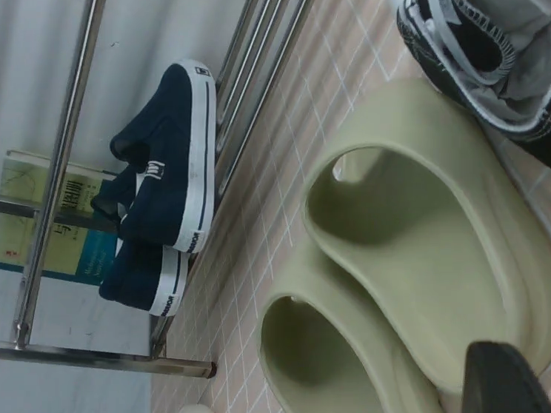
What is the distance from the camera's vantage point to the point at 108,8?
792 mm

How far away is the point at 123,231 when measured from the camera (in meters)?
0.636

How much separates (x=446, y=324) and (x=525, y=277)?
0.062 m

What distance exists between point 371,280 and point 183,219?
283mm

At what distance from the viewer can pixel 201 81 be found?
2.424 feet

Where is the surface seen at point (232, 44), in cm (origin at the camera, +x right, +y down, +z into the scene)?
(-4.9, -18.6, 78.4)

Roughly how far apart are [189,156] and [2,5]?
30.7 cm

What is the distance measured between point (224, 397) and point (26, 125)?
0.425m

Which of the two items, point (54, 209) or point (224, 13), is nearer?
point (54, 209)

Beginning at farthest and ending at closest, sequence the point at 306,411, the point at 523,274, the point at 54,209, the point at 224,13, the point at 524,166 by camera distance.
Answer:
the point at 224,13
the point at 54,209
the point at 306,411
the point at 524,166
the point at 523,274

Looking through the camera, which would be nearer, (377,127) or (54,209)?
(377,127)

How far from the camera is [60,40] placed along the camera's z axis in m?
0.814

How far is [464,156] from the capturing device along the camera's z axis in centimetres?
35.3

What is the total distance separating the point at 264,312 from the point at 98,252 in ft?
1.904

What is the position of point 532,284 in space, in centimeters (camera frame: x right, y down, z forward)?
(11.5, 3.5, 29.6)

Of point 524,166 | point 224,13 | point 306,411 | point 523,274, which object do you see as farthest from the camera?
point 224,13

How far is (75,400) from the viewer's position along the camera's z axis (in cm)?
118.9

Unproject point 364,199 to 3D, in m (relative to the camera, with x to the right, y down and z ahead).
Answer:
(0.061, -0.005, 0.455)

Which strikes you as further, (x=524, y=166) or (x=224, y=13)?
(x=224, y=13)

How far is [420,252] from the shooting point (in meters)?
0.390

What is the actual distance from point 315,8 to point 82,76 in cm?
25.4

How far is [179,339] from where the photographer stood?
999 millimetres

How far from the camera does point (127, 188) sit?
0.741 metres
